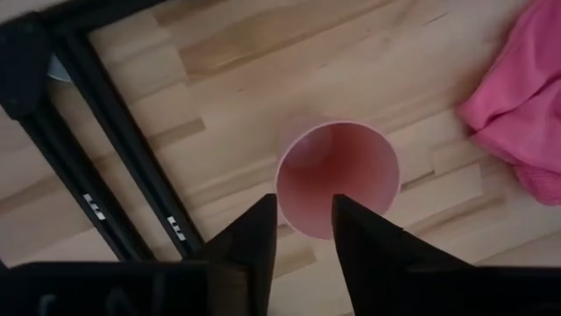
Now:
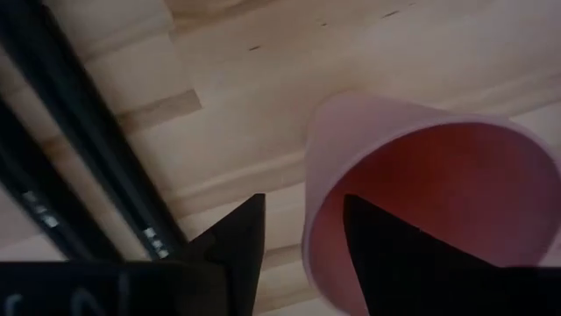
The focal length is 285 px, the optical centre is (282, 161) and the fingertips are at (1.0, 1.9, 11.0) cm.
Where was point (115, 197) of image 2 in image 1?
[147, 195]
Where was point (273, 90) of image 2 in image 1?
[253, 116]
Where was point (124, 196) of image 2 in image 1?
[154, 193]
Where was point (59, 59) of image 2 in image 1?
[116, 103]
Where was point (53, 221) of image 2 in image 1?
[101, 215]
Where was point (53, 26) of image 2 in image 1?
[110, 82]
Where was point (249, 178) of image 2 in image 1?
[239, 176]
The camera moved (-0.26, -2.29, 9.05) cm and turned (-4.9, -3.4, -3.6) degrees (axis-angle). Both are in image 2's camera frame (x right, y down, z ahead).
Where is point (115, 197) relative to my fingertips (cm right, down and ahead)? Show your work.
Same point in image 1: (147, 195)
Lens distortion: small
Without the rotation = (147, 195) rotated by (4.9, 3.4, 3.6) degrees = (167, 162)
Disparity in x = 167 − 115 = 52 px
Pixels from centre = 167 − 282 = -115 px
Depth = (focal length × move right − pixels from centre × move ahead) / disparity = (285 × (-0.26) − (-115) × 9.05) / 52 = (-74.1 − (-1040.75)) / 52 = 966.65 / 52 = 18.6 cm
Right of the camera = (x − centre x) × depth / focal length = (115 − 282) × 18.6 / 285 = -10.9 cm
Down from the camera = (y − centre y) × depth / focal length = (197 − 161) × 18.6 / 285 = 2.3 cm
From the fingertips = (right, down, depth) − fingertips = (-10.9, 2.3, 18.6) − (1.0, 1.9, 11.0) = (-11.9, 0.4, 7.6) cm
Is that point where the fingertips would close? no
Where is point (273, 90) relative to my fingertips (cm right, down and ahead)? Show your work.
Same point in image 1: (253, 116)
Lens distortion: small
Without the rotation = (253, 116) rotated by (4.9, 3.4, 3.6) degrees = (273, 90)
Disparity in x = 273 − 273 = 0 px, too small to triangulate
Depth ≈ 17.7 cm
Right of the camera = (x − centre x) × depth / focal length = (273 − 282) × 17.7 / 285 = -0.6 cm
Down from the camera = (y − centre y) × depth / focal length = (90 − 161) × 17.7 / 285 = -4.4 cm
From the fingertips = (right, down, depth) − fingertips = (-0.6, -4.4, 17.7) − (1.0, 1.9, 11.0) = (-1.6, -6.3, 6.7) cm
Is that point where the fingertips would close? no
